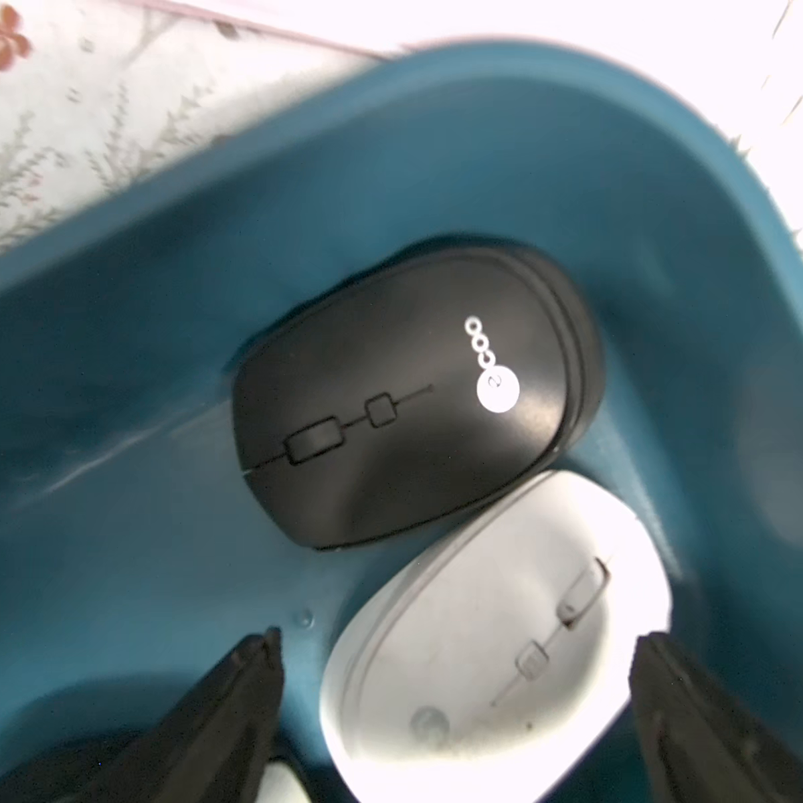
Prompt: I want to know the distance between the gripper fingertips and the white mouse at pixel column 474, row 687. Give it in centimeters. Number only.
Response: 1.1

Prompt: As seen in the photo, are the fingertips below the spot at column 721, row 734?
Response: no

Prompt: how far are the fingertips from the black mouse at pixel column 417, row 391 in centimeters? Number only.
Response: 5.3

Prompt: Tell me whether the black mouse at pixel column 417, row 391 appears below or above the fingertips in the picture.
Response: above

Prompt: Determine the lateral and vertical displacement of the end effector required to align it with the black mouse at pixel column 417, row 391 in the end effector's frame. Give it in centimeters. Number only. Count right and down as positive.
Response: [-0.7, -4.4]

